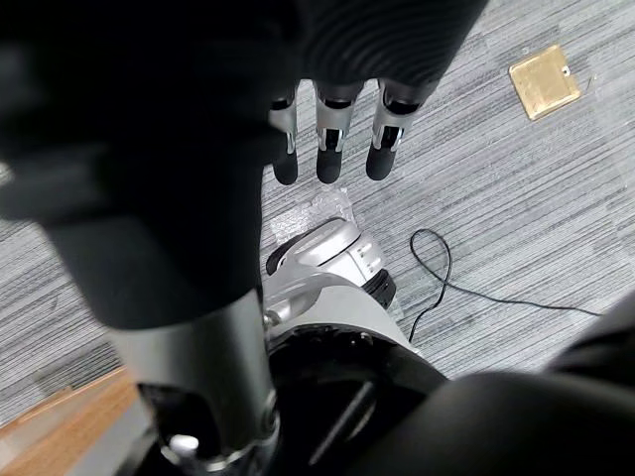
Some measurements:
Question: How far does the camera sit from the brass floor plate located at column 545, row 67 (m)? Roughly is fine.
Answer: 0.60 meters

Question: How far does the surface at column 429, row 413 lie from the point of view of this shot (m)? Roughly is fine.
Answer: 0.07 meters

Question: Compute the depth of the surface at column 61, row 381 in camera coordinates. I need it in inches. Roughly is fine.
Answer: 27 inches

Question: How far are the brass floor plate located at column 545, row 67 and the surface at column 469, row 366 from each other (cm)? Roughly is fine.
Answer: 64 centimeters

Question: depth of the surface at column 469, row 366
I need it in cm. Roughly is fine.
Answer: 67 centimeters

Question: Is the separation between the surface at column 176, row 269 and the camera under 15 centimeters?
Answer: Yes

